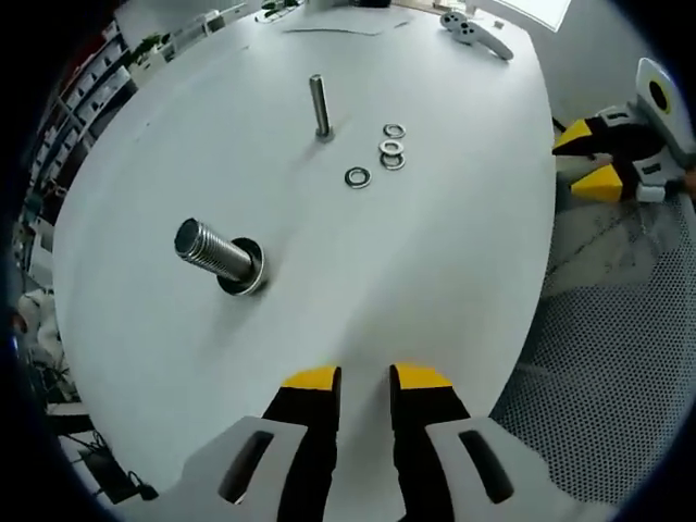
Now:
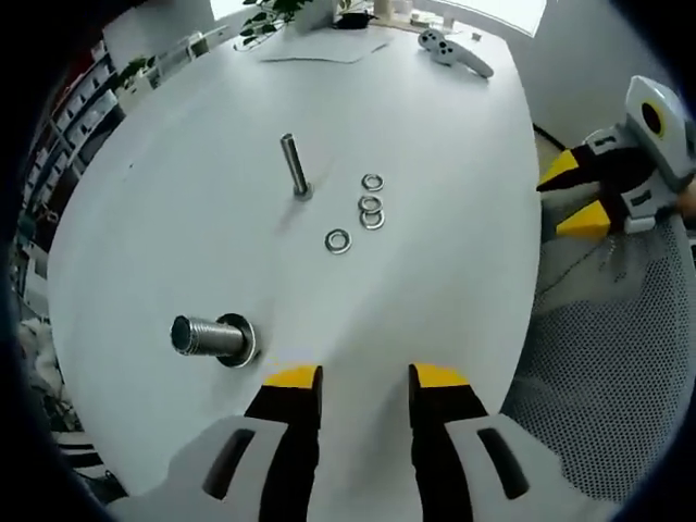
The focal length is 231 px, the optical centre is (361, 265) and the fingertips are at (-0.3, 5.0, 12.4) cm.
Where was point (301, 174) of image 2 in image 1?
[325, 115]
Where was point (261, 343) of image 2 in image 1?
[269, 269]
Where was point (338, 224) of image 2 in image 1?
[358, 163]
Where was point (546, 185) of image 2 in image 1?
[561, 149]
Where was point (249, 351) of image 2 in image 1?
[255, 278]
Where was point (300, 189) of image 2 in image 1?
[323, 131]
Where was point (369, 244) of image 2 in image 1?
[389, 183]
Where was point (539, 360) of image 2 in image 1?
[544, 345]
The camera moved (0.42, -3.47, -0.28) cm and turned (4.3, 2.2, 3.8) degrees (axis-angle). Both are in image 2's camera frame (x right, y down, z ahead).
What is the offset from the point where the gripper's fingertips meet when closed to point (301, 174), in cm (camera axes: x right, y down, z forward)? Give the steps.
Same point in image 1: (325, 115)
Lens distortion: too large to triangulate
Estimated depth ≈ 16.0 cm
Right of the camera ≈ -4.5 cm
Down from the camera ≈ -6.8 cm
From the fingertips = (right, down, depth) - fingertips = (-4.5, -6.8, 16.0) - (-0.3, 5.0, 12.4) = (-4.2, -11.8, 3.6) cm
Would the fingertips close on that exact spot? no
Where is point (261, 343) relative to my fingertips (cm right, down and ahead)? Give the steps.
Same point in image 1: (269, 269)
Lens distortion: too large to triangulate
Estimated depth ≈ 14.5 cm
Right of the camera ≈ -7.0 cm
Down from the camera ≈ 5.5 cm
From the fingertips = (right, down, depth) - fingertips = (-7.0, 5.5, 14.5) - (-0.3, 5.0, 12.4) = (-6.7, 0.5, 2.1) cm
Would the fingertips close on that exact spot? no
